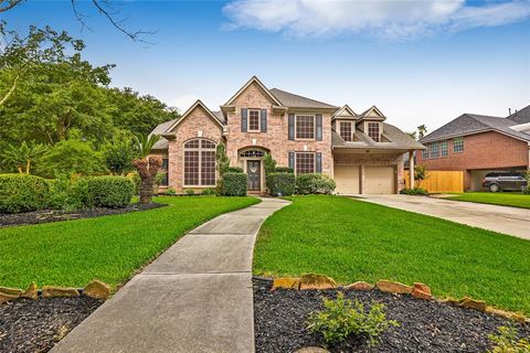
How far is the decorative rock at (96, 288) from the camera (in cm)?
275.2
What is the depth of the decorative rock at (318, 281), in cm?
295.4
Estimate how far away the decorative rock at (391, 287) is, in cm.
286.9
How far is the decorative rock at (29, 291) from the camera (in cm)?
270.1
